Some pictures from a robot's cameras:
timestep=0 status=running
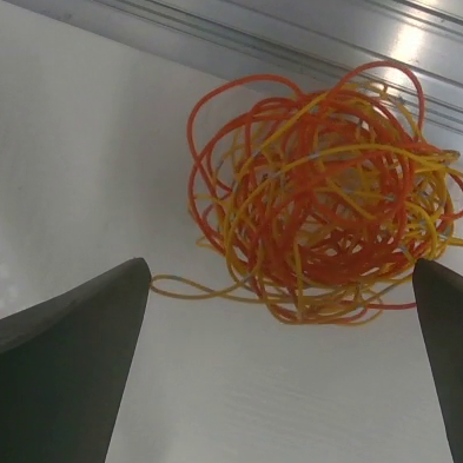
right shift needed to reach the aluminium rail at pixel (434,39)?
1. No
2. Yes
2. Yes
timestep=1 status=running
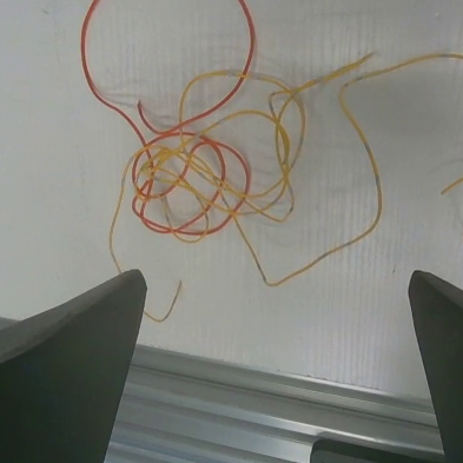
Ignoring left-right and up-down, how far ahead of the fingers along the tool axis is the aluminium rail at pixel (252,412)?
1.0 in
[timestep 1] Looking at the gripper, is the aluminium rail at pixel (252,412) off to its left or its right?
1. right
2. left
2. left
